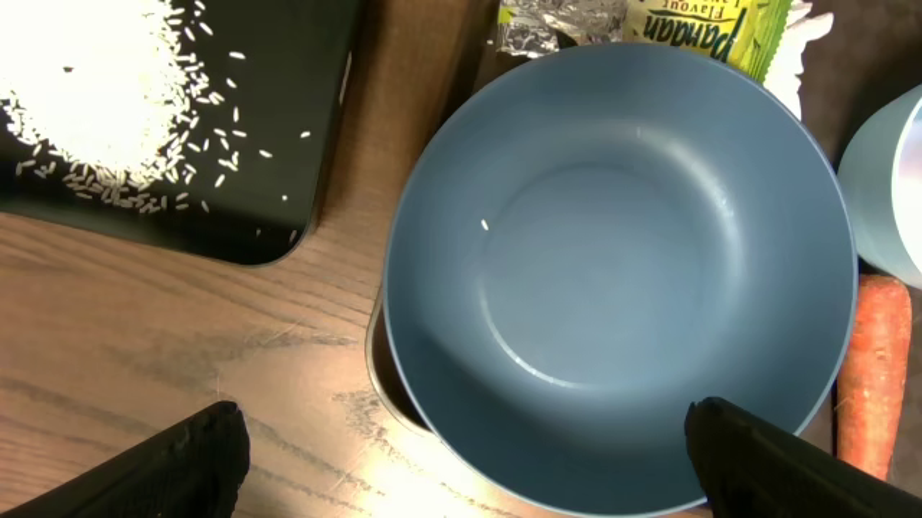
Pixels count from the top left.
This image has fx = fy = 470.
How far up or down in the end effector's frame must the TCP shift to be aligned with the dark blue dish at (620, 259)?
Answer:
down 3.4 cm
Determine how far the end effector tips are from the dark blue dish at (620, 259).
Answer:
17.1 cm
